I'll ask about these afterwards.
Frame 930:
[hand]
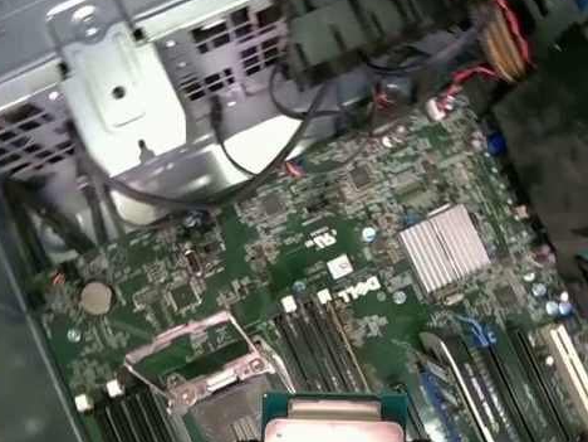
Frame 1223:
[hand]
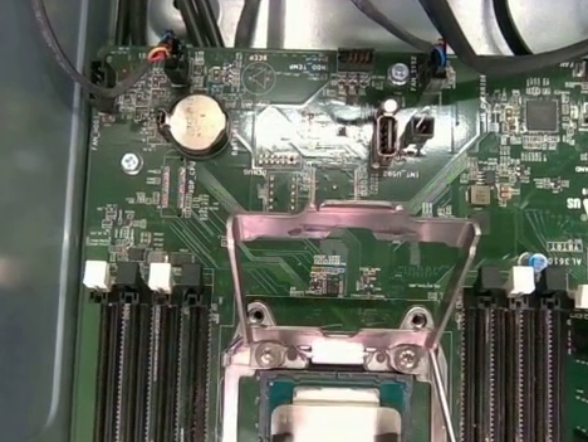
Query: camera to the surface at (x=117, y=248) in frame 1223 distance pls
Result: 6.9 in or so.
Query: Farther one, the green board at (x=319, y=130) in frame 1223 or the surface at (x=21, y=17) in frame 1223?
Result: The green board at (x=319, y=130) in frame 1223, by depth.
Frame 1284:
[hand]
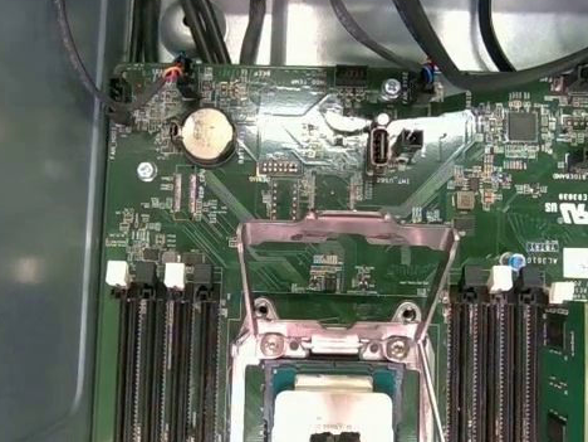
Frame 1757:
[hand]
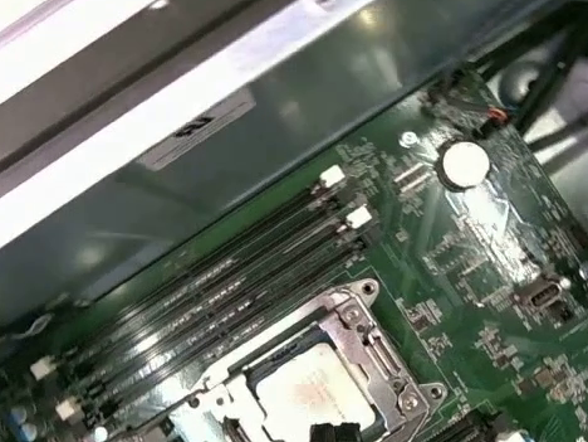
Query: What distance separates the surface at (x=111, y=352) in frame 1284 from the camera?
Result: The surface at (x=111, y=352) in frame 1284 sits about 7.3 in away.
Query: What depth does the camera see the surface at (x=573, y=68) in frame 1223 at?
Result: That's 7.1 in.
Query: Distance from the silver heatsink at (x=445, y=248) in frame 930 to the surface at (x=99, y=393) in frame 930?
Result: approx 8.8 in
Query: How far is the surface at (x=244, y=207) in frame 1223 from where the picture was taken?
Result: Around 7.0 in.
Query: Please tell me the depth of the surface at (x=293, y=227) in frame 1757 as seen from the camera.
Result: 8.8 in from the camera.
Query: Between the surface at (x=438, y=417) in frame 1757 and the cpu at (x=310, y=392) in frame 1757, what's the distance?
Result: About 2.4 in, straight-line.
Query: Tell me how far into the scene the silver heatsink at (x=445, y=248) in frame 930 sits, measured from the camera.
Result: Approximately 12.0 in.
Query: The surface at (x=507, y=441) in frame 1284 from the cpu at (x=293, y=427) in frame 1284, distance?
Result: Close to 3.2 in.
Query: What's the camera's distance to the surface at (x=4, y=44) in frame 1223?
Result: It's about 5.4 in away.
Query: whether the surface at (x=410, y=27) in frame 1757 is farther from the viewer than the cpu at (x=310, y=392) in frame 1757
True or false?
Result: false
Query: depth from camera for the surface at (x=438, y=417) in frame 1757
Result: The camera is 8.6 in from the surface at (x=438, y=417) in frame 1757.
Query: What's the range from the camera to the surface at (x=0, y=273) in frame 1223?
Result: Depth: 5.3 in.
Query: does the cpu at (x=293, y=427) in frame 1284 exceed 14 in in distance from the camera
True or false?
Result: false
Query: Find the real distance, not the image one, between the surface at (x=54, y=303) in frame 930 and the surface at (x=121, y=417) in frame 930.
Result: Around 3.3 in, point to point.
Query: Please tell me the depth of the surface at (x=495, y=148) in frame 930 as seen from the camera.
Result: Roughly 12.3 in from the viewpoint.
